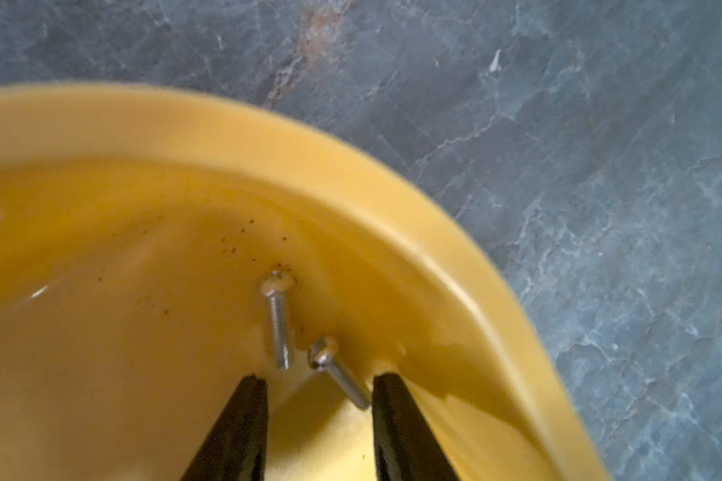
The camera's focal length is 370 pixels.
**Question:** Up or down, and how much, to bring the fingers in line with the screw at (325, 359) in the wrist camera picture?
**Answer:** Looks like 0.7 cm up.

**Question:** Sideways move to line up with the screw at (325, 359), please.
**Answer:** Approximately 0.4 cm right.

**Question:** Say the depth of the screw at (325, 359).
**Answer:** It's about 9.8 cm away.

